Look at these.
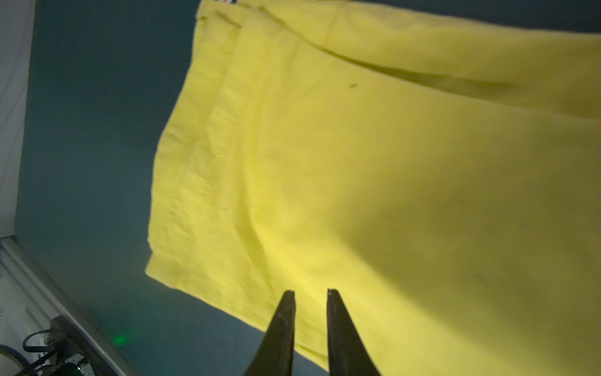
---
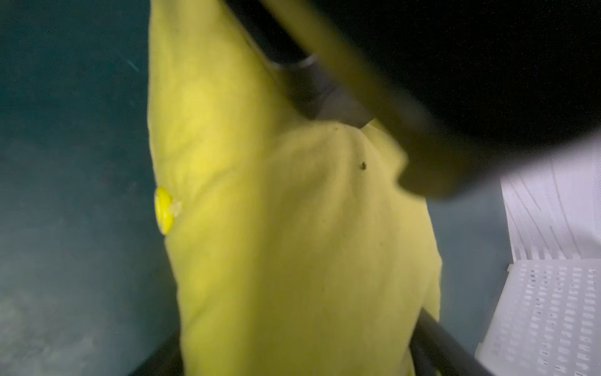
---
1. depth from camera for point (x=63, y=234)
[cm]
7.5
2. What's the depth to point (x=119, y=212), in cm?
8.3
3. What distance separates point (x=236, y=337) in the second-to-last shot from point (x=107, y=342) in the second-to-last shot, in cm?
23.6
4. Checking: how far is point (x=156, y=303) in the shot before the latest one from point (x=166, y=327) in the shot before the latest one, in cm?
2.9
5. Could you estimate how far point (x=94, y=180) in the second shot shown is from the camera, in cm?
7.9
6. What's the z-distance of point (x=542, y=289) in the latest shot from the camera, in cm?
30.0
